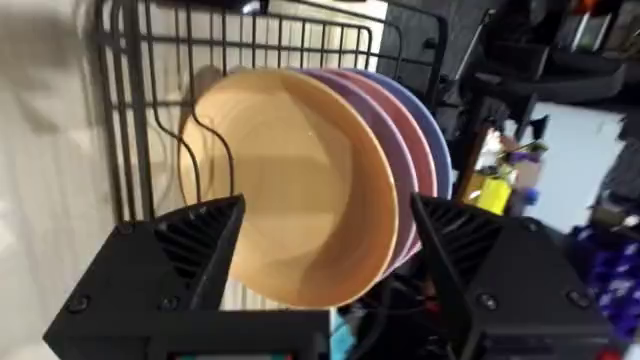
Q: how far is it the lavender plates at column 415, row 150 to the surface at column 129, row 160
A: 7.9 in or so.
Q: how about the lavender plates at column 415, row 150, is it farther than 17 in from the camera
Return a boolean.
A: False
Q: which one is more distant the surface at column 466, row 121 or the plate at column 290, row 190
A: The surface at column 466, row 121.
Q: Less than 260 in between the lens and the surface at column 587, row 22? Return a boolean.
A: True
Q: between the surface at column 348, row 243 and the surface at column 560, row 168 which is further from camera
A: The surface at column 560, row 168, I'd say.
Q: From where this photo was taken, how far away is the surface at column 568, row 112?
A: I'd say 124.3 in.
